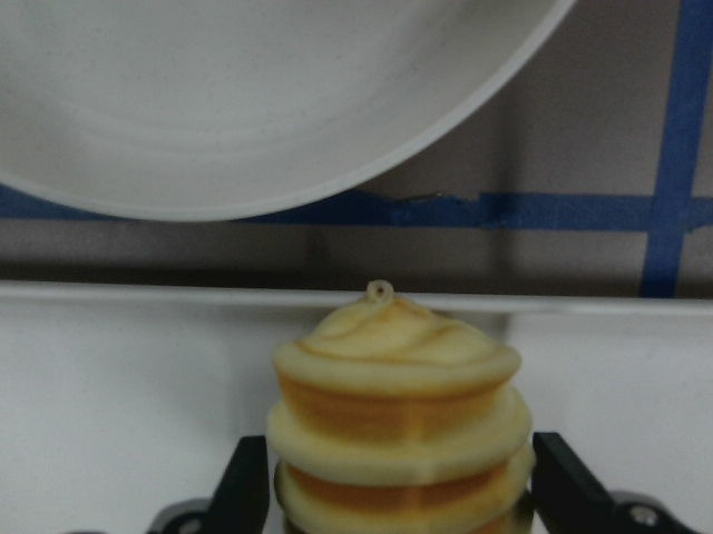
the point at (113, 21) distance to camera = 5.0 inches
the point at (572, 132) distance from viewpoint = 5.3 inches
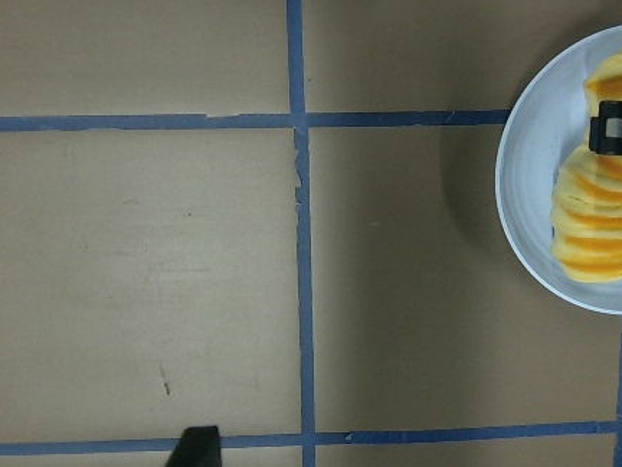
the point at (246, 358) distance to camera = 20.0 inches
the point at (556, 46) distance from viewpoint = 17.4 inches
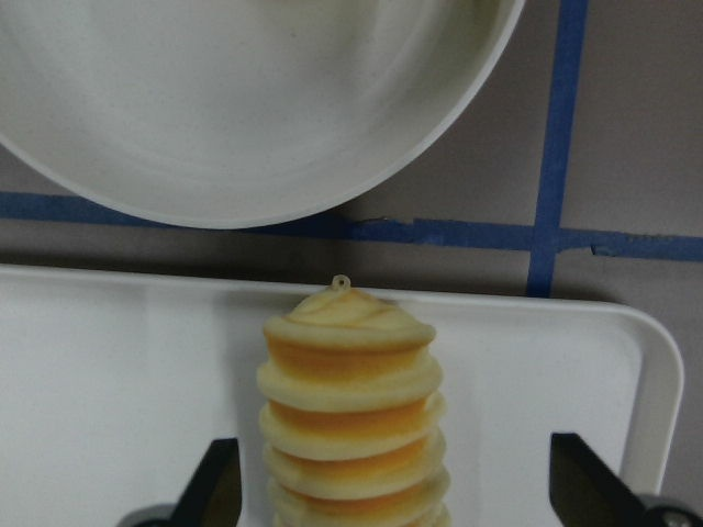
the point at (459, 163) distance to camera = 7.5 inches
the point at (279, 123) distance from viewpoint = 7.2 inches
